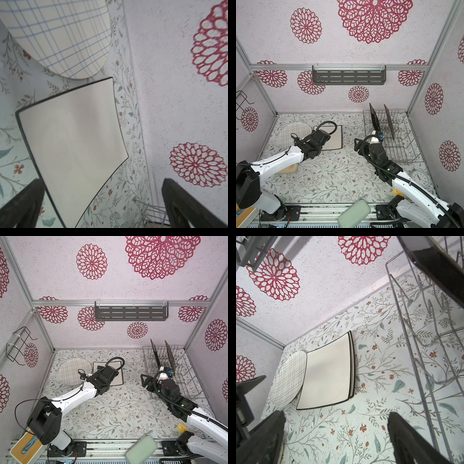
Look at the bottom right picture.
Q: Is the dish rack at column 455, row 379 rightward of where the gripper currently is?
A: yes
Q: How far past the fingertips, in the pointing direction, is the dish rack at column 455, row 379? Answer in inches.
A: 4.2
